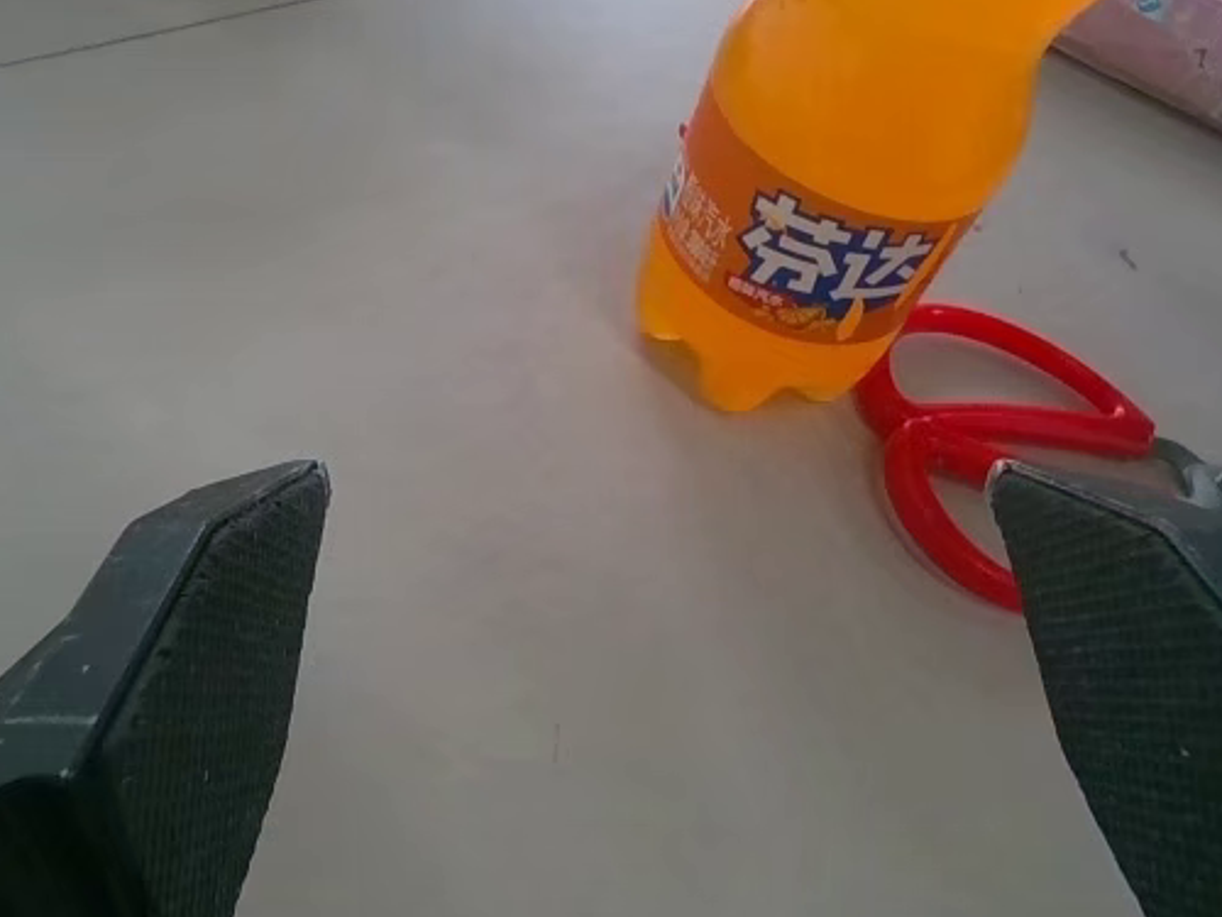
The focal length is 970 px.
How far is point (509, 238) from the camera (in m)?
0.226
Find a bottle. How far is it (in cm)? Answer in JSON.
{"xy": [863, 133], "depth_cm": 15.9}
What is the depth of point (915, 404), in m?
0.220
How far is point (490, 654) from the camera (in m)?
0.159
